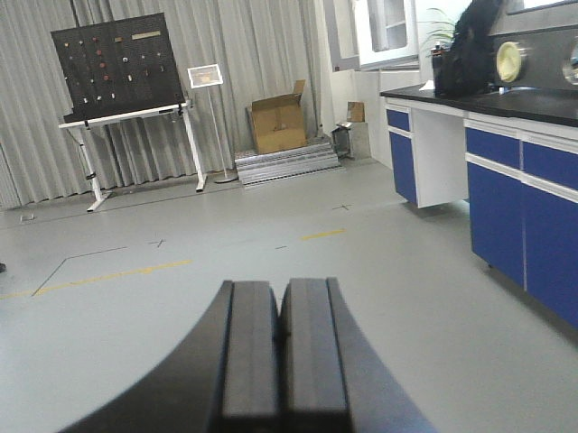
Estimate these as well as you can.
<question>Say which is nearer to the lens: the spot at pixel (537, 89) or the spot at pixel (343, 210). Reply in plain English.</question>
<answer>In the depth comparison of the spot at pixel (537, 89) and the spot at pixel (343, 210), the closer one is the spot at pixel (537, 89).</answer>
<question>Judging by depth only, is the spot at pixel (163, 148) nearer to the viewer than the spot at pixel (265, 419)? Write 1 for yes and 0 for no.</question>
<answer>0</answer>
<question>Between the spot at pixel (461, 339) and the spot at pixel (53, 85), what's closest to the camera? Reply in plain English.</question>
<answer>Checking the spot at pixel (461, 339) against the spot at pixel (53, 85), the one with less depth is the spot at pixel (461, 339).</answer>
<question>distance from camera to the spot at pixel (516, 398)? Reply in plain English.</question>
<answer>The z-distance from the camera to the spot at pixel (516, 398) is 1.29 m.</answer>
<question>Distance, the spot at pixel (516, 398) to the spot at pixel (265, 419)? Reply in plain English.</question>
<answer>Measured point to point, the spot at pixel (516, 398) and the spot at pixel (265, 419) are 1.50 m apart.</answer>
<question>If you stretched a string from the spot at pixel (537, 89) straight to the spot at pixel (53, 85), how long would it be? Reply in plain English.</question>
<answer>The estimated distance from the spot at pixel (53, 85) to the spot at pixel (537, 89) is 4.45 m.</answer>
